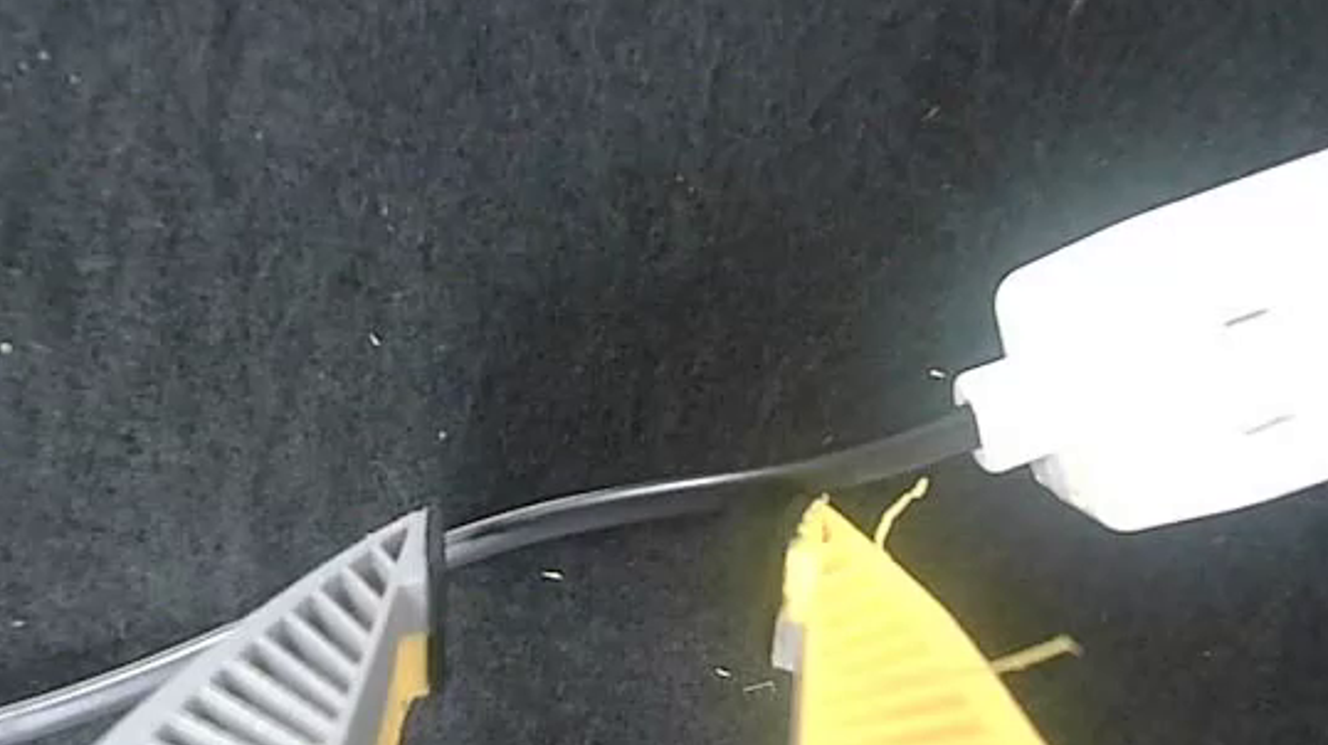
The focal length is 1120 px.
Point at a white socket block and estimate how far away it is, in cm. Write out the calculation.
Pixel: (1188, 371)
Edge pixels: (1146, 214), (1244, 506)
Size in the image = sqrt((1244 - 1146)^2 + (506 - 214)^2) = 308 px
True size: about 3.2 cm
Depth = focal length * true size / size in the image = 1120 * 3.2 / 308 = 11.6 cm
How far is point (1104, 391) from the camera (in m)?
0.117
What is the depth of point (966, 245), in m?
0.129
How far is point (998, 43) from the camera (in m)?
0.123
